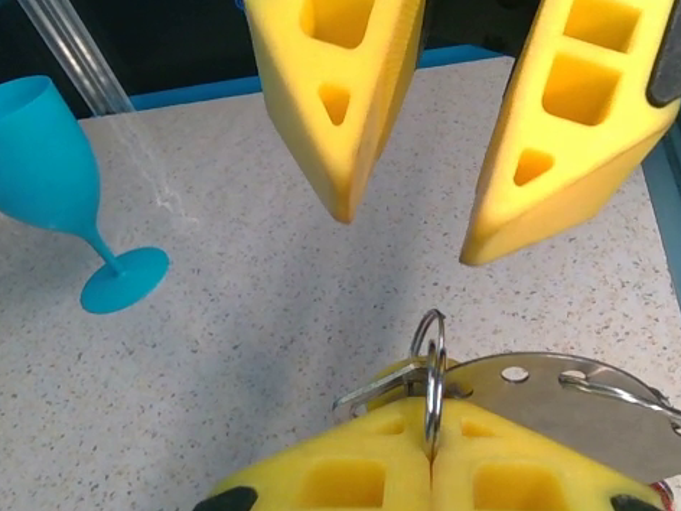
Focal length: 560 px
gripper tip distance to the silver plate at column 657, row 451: 5 cm
